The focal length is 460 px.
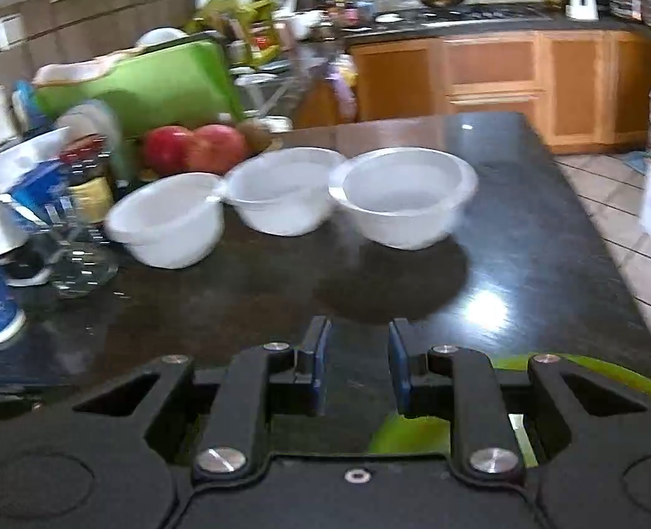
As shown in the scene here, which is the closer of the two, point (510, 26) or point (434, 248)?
point (434, 248)

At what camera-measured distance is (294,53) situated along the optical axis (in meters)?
2.28

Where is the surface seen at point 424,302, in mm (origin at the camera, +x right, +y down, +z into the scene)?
(78, 31, 364)

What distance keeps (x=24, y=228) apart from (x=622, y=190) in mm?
2770

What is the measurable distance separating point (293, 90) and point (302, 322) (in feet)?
4.75

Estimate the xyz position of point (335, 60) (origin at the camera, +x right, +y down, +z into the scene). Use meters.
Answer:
(0.037, -1.029, 2.192)

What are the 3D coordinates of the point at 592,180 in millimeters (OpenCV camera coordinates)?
(1593, -475, 2420)

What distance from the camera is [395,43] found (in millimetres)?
2466

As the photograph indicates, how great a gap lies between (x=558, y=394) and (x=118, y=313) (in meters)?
0.43

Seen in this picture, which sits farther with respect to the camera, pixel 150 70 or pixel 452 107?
pixel 452 107

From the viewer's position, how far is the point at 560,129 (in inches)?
102.88

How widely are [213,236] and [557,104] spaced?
2748 mm

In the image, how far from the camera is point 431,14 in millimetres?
2631

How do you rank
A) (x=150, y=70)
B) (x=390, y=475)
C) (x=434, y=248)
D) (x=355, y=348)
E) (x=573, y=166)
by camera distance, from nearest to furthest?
(x=390, y=475)
(x=355, y=348)
(x=434, y=248)
(x=150, y=70)
(x=573, y=166)

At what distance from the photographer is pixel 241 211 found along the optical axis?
1.542ft

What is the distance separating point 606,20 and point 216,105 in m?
2.58

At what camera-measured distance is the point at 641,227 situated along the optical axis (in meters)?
1.98

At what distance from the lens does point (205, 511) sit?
0.164 feet

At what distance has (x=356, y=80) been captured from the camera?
8.693 feet

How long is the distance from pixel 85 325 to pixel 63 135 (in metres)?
0.33

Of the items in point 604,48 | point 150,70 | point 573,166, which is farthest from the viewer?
point 573,166

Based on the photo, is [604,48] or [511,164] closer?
[511,164]

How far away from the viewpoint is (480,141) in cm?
59.3
